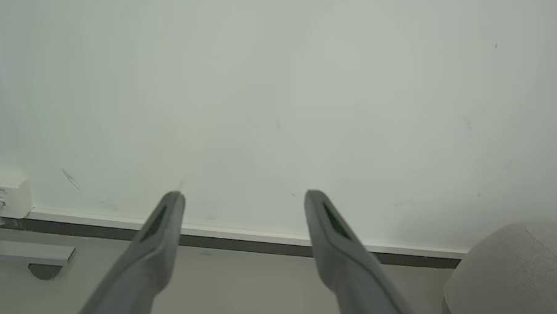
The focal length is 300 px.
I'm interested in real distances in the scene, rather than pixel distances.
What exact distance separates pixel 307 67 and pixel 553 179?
0.717 metres

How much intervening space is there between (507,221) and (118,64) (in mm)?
1052

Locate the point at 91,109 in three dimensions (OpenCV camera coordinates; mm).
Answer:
(-387, -100, 578)

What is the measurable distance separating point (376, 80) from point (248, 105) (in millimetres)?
266

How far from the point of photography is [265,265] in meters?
0.764

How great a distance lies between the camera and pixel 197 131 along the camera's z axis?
0.633 metres

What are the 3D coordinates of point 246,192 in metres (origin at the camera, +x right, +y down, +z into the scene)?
(-0.077, 0.088, 0.718)

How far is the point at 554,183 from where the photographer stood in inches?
32.64

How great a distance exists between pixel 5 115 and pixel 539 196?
130.9cm

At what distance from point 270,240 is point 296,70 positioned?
0.425 meters

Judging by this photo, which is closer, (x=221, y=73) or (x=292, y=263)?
(x=221, y=73)

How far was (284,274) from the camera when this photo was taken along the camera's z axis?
2.470 feet

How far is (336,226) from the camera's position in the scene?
0.093 m

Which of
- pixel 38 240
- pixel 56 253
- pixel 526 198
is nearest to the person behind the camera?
pixel 56 253

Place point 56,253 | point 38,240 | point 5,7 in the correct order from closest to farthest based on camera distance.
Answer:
point 5,7, point 56,253, point 38,240

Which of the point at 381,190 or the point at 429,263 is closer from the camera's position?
the point at 381,190

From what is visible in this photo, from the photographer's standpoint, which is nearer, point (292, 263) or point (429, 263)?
point (292, 263)

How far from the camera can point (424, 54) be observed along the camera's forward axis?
63.7cm

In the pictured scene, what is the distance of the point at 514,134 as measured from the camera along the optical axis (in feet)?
2.457

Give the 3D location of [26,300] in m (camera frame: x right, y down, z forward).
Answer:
(-0.512, 0.293, 0.514)

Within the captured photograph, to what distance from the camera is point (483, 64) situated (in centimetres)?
66.3

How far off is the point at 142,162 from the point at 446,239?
0.839 metres

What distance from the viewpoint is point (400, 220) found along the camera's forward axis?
2.690ft
